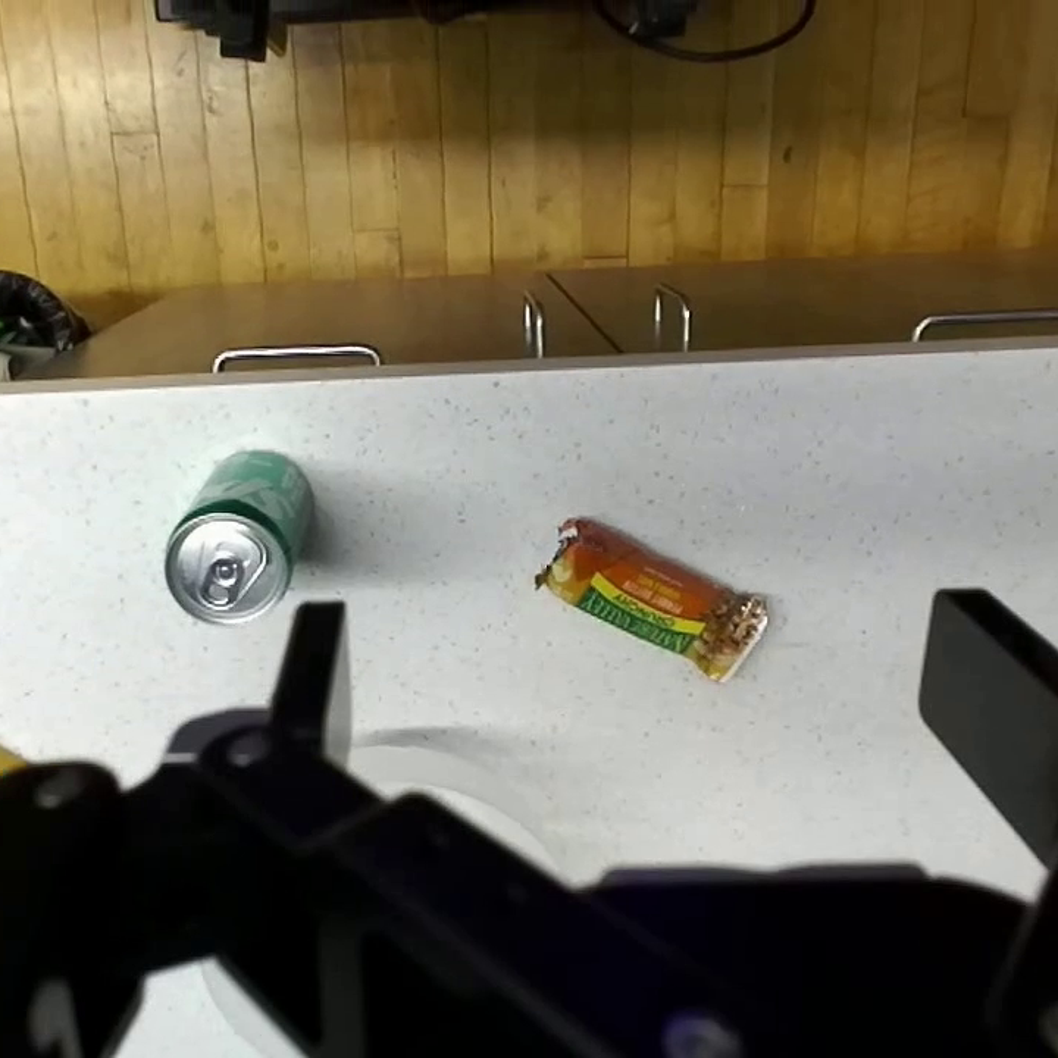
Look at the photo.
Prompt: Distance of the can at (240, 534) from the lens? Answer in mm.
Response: 474 millimetres

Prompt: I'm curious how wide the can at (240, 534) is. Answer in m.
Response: 0.051 metres

